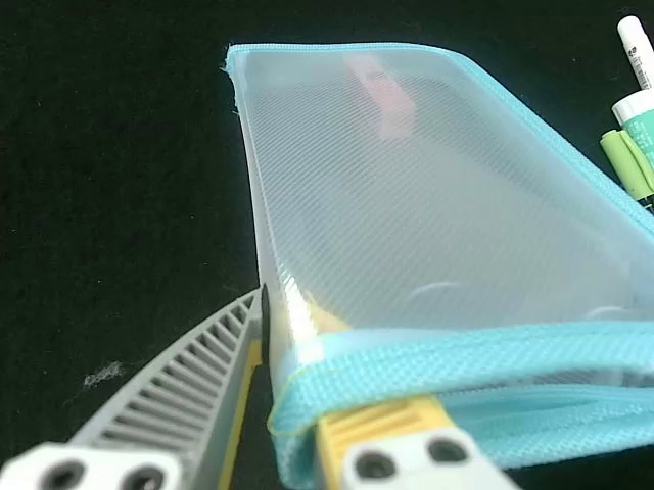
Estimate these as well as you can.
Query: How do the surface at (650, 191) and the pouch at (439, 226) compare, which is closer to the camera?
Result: the pouch at (439, 226)
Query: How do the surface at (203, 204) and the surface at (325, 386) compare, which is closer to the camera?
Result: the surface at (325, 386)
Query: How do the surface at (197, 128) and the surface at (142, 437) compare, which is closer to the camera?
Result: the surface at (142, 437)
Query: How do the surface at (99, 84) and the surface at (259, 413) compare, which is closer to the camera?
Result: the surface at (259, 413)
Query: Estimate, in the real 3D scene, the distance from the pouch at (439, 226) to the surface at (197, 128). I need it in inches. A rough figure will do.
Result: around 5 inches
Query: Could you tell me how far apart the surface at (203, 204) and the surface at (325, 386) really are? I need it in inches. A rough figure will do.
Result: around 6 inches
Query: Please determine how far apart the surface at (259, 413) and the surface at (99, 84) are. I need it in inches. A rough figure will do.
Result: around 7 inches
